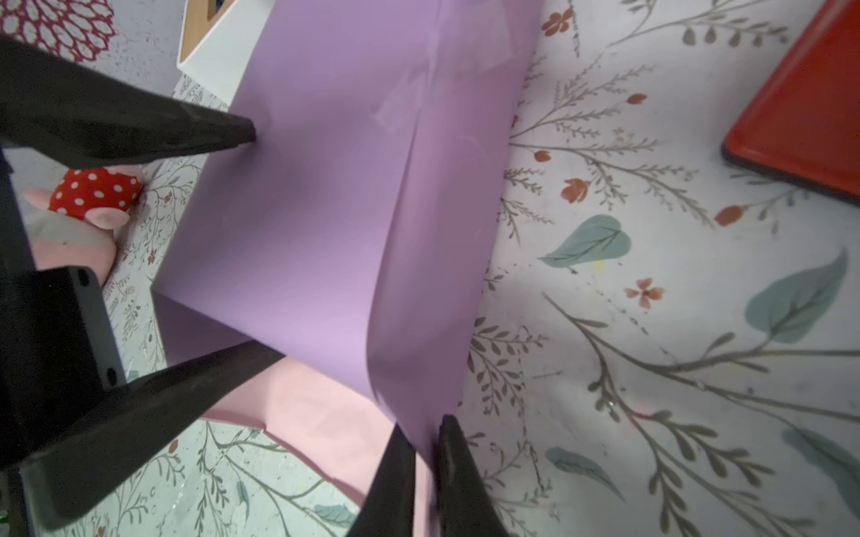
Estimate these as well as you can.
1. Give the sideways, vertical and forward/back distances from the fingertips to the lilac paper at pixel 341,174. Reply in plain English.
Approximately 26 millimetres left, 70 millimetres up and 27 millimetres forward.
